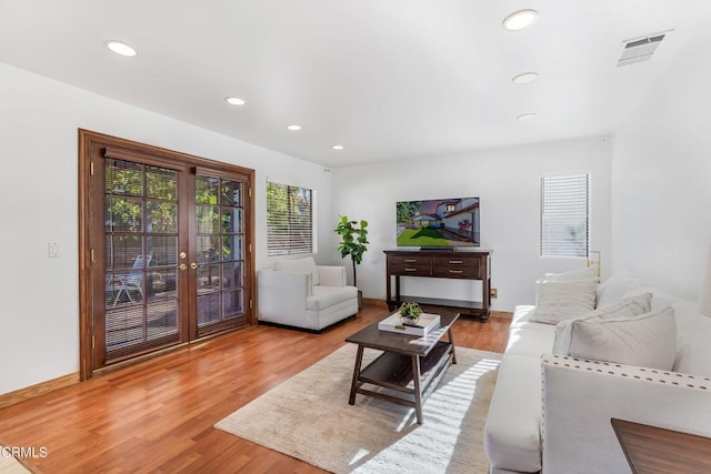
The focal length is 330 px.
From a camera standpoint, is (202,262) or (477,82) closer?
(477,82)

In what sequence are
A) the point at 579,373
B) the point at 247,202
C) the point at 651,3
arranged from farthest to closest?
1. the point at 247,202
2. the point at 651,3
3. the point at 579,373

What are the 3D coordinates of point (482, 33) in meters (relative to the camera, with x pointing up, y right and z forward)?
(1.21, 0.75, 1.97)

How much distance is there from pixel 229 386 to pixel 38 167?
223 cm

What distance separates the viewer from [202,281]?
149 inches

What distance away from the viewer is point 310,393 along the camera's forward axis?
2482 millimetres

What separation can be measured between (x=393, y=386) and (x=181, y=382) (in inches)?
70.1

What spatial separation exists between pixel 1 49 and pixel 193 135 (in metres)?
1.60

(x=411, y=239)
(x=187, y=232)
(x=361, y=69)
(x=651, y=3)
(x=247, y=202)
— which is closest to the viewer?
(x=651, y=3)

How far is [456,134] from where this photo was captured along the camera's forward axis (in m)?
4.07

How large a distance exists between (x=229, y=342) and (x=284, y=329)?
0.73m

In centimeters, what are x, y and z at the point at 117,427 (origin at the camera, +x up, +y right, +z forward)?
(-119, -149, 208)

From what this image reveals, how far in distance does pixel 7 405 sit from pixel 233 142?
313cm

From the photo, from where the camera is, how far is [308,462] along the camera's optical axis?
1748mm

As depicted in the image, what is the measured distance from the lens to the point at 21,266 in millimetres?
2443

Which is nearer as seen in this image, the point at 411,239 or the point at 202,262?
the point at 202,262

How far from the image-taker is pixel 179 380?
277cm

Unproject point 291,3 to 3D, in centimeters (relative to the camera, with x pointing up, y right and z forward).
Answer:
(120, -33, 172)

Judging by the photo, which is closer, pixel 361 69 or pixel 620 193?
pixel 361 69

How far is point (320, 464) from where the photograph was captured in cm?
173

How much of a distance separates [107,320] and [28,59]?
6.78 ft

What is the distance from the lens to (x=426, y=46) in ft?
6.89

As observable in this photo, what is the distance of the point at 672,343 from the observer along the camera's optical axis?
129cm
